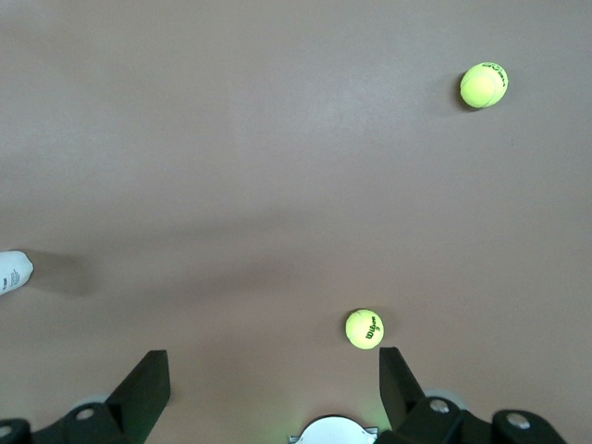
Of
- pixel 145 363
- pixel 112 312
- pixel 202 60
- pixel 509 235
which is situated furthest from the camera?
pixel 112 312

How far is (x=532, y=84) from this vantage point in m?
0.585

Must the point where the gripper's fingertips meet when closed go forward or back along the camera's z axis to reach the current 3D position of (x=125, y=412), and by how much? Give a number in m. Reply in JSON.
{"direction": "back", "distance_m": 0.050}

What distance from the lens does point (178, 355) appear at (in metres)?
0.708

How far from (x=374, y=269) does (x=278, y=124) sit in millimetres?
311

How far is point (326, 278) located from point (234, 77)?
1.276ft

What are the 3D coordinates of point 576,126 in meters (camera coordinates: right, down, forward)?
(0.468, -0.164, 0.596)

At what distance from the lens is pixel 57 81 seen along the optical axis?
1.997 ft

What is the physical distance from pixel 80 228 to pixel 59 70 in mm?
277

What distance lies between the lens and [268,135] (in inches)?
24.24

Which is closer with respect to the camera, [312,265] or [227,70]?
[227,70]

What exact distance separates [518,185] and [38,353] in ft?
3.192

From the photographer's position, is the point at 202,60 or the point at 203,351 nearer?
the point at 202,60

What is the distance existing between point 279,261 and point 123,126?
0.364m

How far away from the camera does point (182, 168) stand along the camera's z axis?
2.074 ft

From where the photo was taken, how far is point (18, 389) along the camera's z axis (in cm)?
73.6

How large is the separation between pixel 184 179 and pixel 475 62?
1.738 ft

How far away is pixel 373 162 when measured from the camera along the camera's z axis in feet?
2.032

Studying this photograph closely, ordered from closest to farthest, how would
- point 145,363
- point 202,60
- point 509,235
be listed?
point 145,363
point 202,60
point 509,235

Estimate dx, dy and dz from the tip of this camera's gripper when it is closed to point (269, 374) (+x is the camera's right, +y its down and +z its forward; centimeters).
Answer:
(-4.6, 24.0, 54.6)

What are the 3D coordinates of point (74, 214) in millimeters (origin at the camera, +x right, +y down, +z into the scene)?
(-413, -17, 656)

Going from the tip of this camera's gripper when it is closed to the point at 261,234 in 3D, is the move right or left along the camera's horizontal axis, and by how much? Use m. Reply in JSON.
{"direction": "left", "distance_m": 0.056}

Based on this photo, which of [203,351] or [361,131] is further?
[203,351]

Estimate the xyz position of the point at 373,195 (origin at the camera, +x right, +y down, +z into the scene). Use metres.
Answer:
(0.132, -0.049, 0.631)

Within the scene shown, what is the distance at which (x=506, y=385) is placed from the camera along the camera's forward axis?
69.9 cm

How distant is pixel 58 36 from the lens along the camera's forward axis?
1.949 feet

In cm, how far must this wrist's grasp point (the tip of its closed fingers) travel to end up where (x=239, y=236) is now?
50.1
